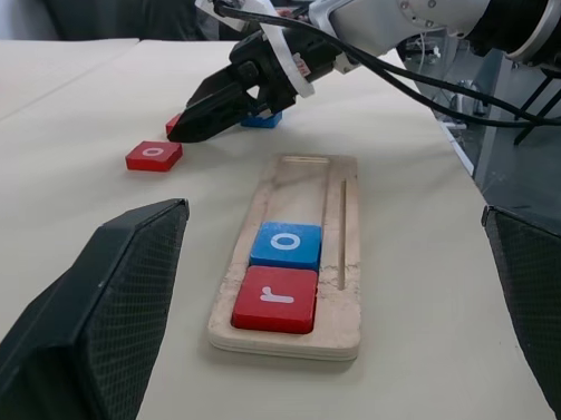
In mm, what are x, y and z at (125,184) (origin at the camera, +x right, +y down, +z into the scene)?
(-98, -16, 282)

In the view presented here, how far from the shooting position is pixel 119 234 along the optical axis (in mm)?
76

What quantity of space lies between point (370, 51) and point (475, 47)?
0.247ft

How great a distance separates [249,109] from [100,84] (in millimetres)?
244

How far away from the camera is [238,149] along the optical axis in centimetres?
32.2

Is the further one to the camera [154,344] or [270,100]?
[270,100]

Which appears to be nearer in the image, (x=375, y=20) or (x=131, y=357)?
(x=131, y=357)

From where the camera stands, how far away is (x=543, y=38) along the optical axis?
274mm

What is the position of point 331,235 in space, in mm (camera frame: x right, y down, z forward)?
(25, 12, 214)

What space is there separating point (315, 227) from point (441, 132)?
187 millimetres

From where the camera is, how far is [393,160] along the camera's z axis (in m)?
0.301

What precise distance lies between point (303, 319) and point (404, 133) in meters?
0.226

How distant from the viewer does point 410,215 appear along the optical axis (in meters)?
0.242

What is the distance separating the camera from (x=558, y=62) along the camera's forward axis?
0.284 m

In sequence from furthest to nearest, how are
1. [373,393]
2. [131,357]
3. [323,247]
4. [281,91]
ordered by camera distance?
[281,91], [323,247], [373,393], [131,357]

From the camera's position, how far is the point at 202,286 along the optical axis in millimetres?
197

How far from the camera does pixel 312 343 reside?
0.159m

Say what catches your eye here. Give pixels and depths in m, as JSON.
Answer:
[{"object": "blue block", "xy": [263, 120], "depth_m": 0.352}]
